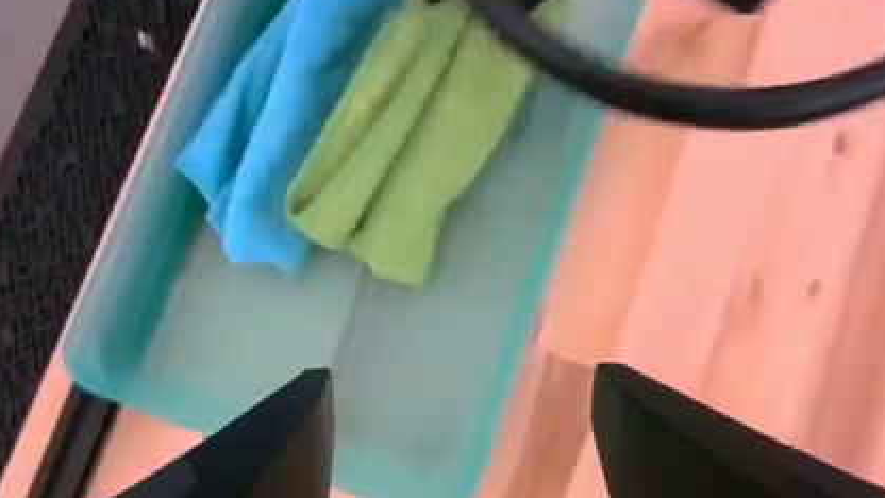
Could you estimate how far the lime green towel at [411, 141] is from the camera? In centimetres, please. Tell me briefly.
About 31.5 cm.
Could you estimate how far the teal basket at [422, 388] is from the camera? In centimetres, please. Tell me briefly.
About 33.7 cm.
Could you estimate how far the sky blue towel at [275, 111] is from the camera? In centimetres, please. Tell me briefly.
About 30.7 cm.
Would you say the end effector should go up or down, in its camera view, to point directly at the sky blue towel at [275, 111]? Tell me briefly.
Up, as the camera sees it.
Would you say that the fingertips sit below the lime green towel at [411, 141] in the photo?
Yes.
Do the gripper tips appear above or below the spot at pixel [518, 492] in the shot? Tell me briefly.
In the shot, the gripper tips are above the spot at pixel [518, 492].
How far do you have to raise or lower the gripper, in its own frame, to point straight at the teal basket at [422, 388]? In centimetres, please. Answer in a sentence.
It's 11.1 cm down in the gripper's frame.
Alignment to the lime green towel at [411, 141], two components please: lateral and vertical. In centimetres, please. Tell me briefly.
0.4 cm left and 0.6 cm up, roughly.
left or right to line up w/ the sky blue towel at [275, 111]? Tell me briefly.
Left, as far as I can tell.
